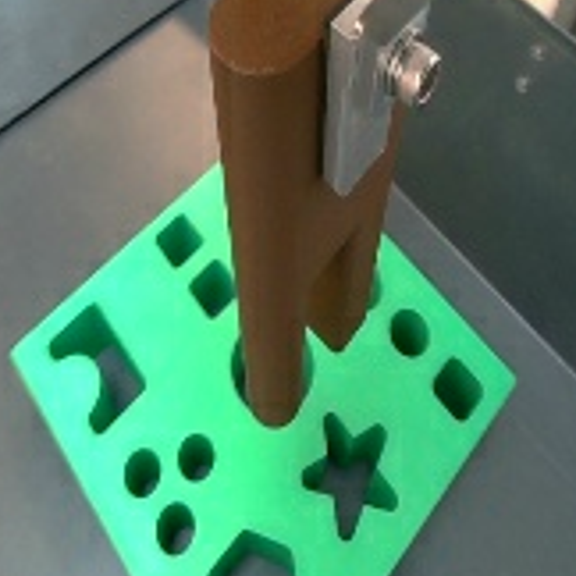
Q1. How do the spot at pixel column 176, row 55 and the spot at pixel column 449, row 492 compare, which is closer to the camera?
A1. the spot at pixel column 449, row 492

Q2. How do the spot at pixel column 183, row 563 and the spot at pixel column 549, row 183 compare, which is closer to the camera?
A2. the spot at pixel column 183, row 563

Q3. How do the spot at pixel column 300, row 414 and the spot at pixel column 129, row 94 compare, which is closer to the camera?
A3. the spot at pixel column 300, row 414

